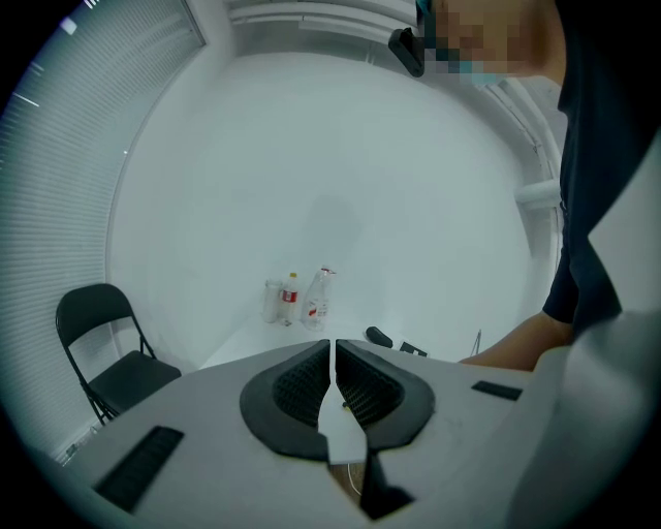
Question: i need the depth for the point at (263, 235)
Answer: 682 mm

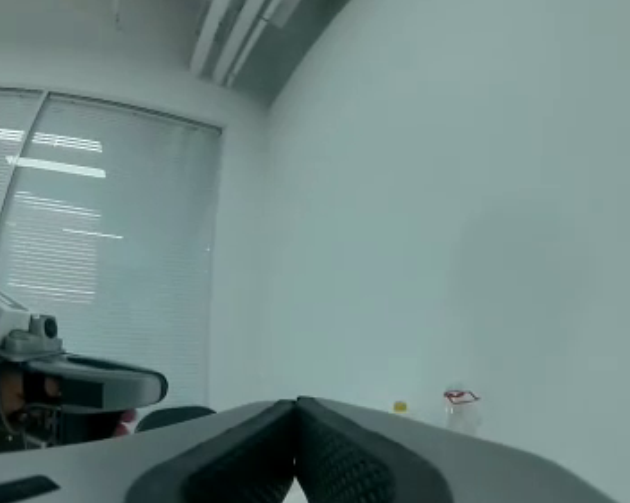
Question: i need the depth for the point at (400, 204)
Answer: 713 mm

